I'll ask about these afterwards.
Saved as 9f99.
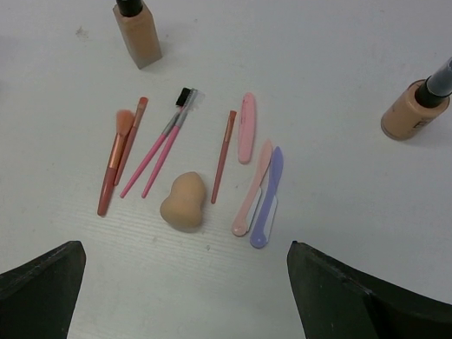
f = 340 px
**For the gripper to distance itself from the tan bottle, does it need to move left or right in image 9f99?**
right

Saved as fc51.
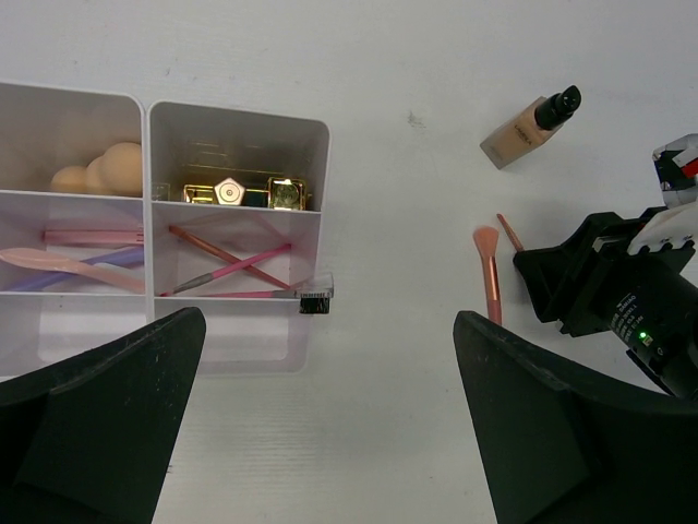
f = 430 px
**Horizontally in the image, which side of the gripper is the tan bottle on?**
right

